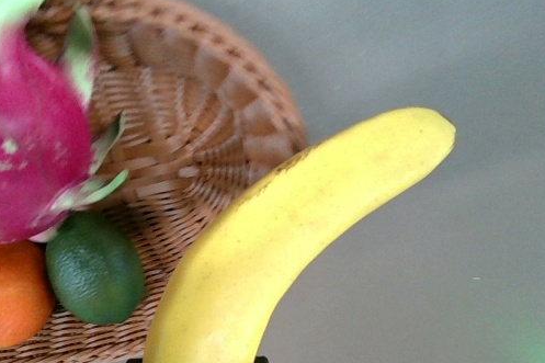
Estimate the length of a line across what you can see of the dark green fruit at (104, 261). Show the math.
Physical size ≈ 6.1 cm
Opposite edges: (61, 304), (128, 238)
Size in pixels = √((128 − 61)² + (304 − 238)²) = 94 px
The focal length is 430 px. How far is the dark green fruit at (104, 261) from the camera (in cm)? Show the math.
Depth = focal length × physical size / size in pixels = 430 × 6.1 / 94 = 27.9 cm
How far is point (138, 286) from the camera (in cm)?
29.2
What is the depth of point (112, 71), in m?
0.281
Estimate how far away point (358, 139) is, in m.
0.158
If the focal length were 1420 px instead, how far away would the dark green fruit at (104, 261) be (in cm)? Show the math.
Depth = focal length × physical size / size in pixels = 1420 × 6.1 / 94 = 92.1 cm
